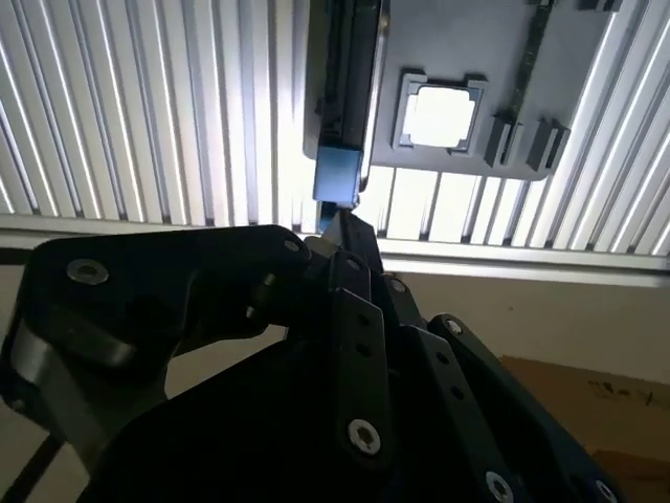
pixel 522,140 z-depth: 12.7 inches.
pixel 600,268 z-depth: 15.7 inches.
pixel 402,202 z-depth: 14.4 inches.
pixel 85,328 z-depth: 2.5 inches.
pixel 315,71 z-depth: 12.1 inches.
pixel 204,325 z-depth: 3.8 inches.
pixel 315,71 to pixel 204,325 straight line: 10.3 inches.
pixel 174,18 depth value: 11.5 inches.
